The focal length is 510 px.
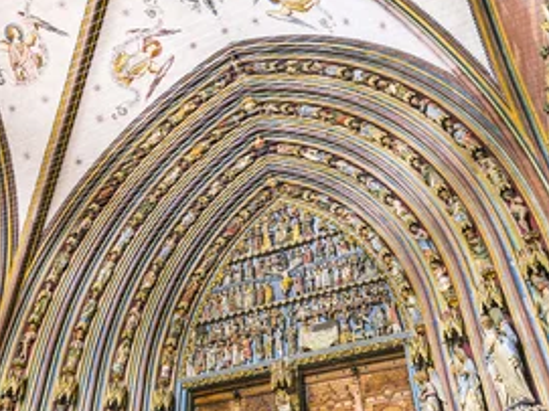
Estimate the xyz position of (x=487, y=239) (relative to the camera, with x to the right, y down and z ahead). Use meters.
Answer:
(2.22, 0.37, 5.37)

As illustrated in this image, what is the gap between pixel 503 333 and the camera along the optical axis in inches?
185

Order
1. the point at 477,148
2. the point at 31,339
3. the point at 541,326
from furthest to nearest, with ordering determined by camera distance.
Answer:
the point at 31,339 → the point at 477,148 → the point at 541,326

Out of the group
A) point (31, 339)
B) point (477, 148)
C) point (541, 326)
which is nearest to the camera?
point (541, 326)

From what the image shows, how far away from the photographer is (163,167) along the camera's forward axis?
26.6ft

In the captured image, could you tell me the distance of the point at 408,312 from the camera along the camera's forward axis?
5.97 meters

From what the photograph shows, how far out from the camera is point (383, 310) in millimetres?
6414

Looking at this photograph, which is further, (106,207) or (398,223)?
(106,207)

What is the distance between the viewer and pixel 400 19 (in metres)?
6.47

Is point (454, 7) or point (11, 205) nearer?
point (454, 7)

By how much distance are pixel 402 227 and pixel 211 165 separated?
10.7ft

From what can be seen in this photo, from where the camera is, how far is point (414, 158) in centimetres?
641

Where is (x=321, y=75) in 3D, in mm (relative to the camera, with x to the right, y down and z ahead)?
(656, -1830, 7381)

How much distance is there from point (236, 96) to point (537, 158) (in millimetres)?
4477

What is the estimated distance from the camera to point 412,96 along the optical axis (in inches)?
258

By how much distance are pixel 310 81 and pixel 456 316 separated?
3.86 metres

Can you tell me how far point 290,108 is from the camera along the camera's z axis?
772 cm

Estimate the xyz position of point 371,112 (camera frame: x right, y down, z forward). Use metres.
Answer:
(1.29, -1.23, 6.89)

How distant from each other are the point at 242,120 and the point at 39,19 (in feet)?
10.6

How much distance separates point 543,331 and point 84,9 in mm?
6987

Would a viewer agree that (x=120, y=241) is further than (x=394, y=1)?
Yes

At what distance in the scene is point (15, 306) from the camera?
7303 mm

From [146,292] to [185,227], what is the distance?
1169 mm
